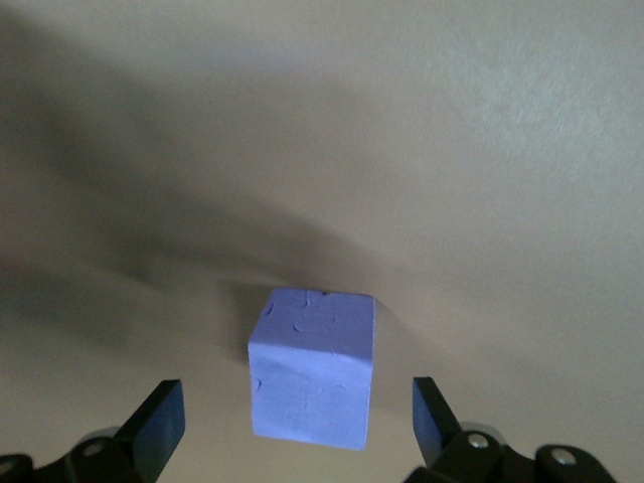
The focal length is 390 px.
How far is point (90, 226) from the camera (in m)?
0.234
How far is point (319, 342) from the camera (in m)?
0.186
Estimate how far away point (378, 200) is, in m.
0.209
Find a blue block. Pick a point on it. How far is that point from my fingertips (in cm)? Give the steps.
Where the fingertips would meet: pixel (298, 384), depth ≈ 16.4 cm
Blue block: pixel (312, 339), depth ≈ 18.9 cm
Ahead = object depth − fingertip depth = 18.9 − 16.4 = 2.5 cm
Right of the fingertips ≈ 0.5 cm
Down from the fingertips ≈ -1.3 cm
Total distance = √(ahead² + right² + down²) = √(2.5² + 0.5² + (-1.3)²) = 2.9 cm
